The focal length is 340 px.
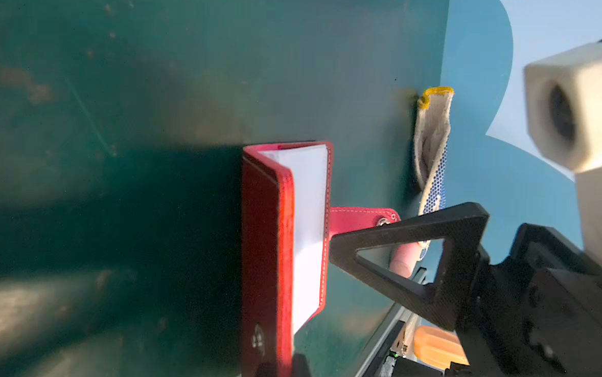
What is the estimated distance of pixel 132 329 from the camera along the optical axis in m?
0.110

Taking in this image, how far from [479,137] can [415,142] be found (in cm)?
24.0

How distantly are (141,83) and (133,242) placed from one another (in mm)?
46

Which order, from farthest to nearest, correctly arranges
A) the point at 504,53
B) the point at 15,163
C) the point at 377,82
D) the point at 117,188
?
the point at 504,53 → the point at 377,82 → the point at 117,188 → the point at 15,163

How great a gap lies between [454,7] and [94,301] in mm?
650

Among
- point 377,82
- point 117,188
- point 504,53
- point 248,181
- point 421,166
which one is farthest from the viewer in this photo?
point 504,53

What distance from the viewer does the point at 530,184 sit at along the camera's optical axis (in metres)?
0.584

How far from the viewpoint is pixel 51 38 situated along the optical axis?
75 mm

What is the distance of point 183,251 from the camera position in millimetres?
123

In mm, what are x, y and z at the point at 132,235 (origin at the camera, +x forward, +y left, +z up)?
(104, 52, -13)

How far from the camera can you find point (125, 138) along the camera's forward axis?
0.096 meters

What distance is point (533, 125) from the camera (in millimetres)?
118

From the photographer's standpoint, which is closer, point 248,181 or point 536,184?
point 248,181

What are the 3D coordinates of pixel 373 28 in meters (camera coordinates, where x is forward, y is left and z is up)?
(0.261, -0.055, 0.115)

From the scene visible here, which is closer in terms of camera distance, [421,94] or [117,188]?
[117,188]

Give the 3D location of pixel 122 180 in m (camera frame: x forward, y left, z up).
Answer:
(0.097, 0.053, 0.002)

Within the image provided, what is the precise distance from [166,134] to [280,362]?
0.073m

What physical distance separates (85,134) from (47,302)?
0.134 feet

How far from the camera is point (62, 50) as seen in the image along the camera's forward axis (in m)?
0.077

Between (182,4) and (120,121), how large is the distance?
42 millimetres

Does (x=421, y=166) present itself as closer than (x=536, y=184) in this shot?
Yes

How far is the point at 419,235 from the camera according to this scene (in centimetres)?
18.5

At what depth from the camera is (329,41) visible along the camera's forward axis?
0.199 m
